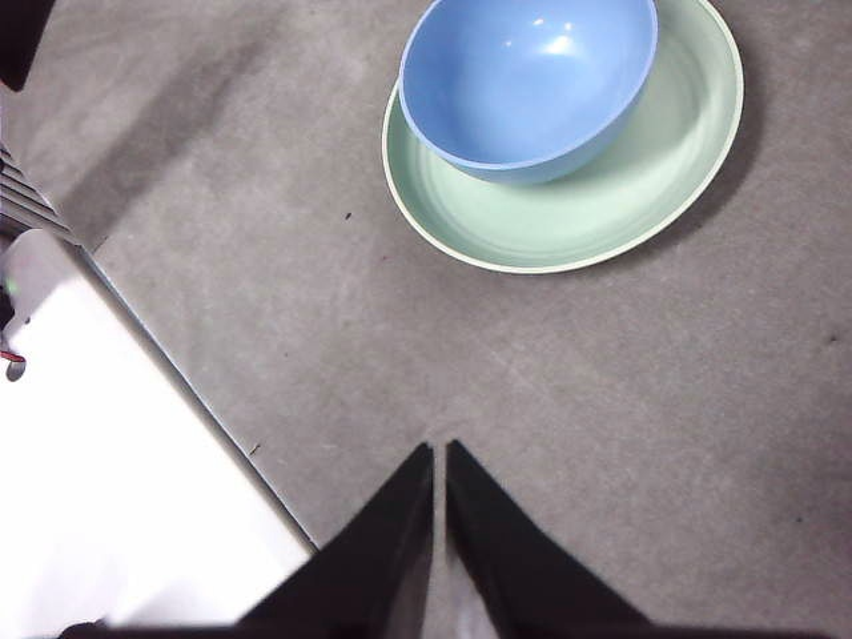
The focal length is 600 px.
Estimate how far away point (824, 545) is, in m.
0.26
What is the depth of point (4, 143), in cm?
54.3
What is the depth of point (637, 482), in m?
0.29
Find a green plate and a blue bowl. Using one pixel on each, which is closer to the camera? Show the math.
Green plate: pixel (590, 216), depth ~ 33.4 cm
Blue bowl: pixel (519, 89), depth ~ 37.0 cm
Depths: 33.4 < 37.0
Closer to the camera: green plate
